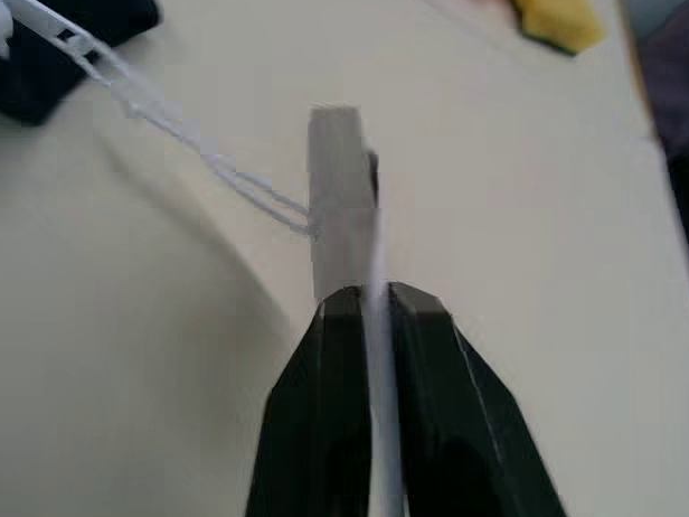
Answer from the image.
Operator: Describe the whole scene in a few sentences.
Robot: Two dark gripper fingers reach up from the bottom of the view over a pale tabletop, with a flat grey strip just beyond their tips. White cords run from near the strip to a dark object in the upper left corner. A yellow item with a dark green underside sits near the top right, and the table edge runs down the right side.
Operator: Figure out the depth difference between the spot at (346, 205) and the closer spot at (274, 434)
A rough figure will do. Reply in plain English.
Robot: Something like 5cm.
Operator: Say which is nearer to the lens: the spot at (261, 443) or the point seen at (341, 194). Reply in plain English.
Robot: I'd say the spot at (261, 443).
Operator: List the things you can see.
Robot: Dark gripper fingers, a flat grey strip, white cords, a dark object, a yellow and green item, and a pale tabletop.
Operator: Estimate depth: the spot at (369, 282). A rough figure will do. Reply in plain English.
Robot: Roughly 9cm from the viewpoint.
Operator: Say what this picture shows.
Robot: A dark two-fingered gripper is over a pale table, with a grey strip at its tips and white cords stretching to a dark object.
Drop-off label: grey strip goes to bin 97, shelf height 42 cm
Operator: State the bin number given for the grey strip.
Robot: The grey strip goes to bin 97.
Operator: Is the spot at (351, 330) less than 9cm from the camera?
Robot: yes
